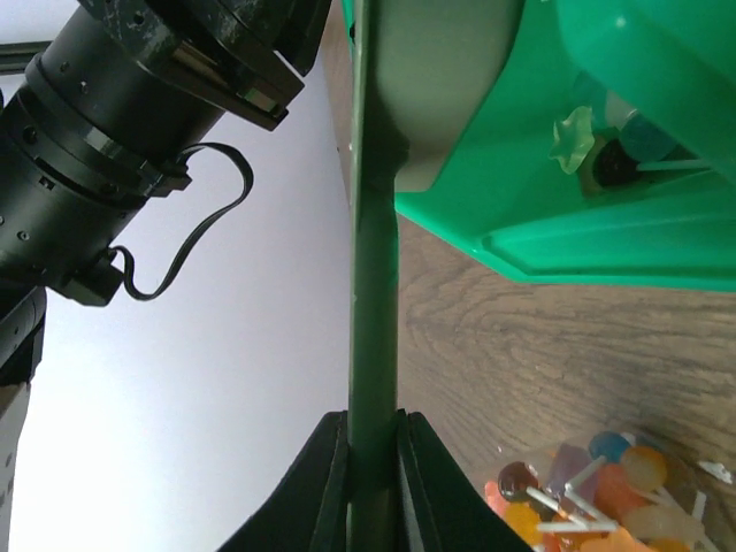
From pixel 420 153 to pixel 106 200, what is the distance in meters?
0.135

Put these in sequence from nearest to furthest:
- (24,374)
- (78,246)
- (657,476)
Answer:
1. (657,476)
2. (78,246)
3. (24,374)

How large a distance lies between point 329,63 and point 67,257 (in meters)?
0.526

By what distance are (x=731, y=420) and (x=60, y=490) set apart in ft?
2.575

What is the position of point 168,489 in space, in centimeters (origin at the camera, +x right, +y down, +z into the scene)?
(-29.4, 31.8, 66.2)

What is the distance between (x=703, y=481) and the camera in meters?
0.141

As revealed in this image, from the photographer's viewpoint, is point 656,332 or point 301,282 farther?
point 301,282

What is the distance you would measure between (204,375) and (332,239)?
284 mm

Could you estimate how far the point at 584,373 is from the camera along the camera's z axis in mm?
190

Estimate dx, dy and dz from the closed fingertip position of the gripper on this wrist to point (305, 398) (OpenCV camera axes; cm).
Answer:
(-9.6, 15.8, 60.8)

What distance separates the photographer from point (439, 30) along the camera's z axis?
7.2 centimetres

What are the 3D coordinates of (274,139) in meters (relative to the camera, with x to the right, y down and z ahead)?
(-0.142, -0.212, 0.697)

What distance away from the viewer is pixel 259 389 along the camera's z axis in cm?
69.0

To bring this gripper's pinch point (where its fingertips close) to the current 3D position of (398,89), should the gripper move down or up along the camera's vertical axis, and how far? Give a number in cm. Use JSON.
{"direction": "up", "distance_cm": 6.8}

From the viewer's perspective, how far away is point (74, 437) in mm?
637

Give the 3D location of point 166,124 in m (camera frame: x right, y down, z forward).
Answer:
(-0.072, -0.055, 0.161)

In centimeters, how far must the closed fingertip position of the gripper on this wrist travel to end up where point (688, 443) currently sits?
11.6

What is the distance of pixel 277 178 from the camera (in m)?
0.697

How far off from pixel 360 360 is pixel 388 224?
0.027 m

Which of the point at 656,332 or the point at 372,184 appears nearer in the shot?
the point at 372,184

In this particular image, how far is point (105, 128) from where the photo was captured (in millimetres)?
155

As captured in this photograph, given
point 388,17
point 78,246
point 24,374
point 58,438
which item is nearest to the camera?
point 388,17

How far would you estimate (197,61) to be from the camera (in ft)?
0.452

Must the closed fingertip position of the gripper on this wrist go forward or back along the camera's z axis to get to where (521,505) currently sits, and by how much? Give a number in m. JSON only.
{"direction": "forward", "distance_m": 0.064}

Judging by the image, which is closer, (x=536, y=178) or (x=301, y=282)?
(x=536, y=178)

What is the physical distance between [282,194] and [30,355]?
1.667ft

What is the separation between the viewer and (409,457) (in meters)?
0.071
